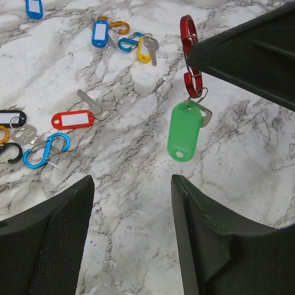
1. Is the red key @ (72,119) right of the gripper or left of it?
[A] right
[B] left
[B] left
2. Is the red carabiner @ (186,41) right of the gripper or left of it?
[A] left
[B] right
[B] right
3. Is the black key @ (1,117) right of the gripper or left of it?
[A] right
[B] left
[B] left
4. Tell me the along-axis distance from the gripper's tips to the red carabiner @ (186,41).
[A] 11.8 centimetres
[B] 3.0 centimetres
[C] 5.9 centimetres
[C] 5.9 centimetres
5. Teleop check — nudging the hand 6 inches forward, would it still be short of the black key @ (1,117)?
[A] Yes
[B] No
[B] No
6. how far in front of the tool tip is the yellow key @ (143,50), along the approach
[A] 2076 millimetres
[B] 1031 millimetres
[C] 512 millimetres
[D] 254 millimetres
[D] 254 millimetres
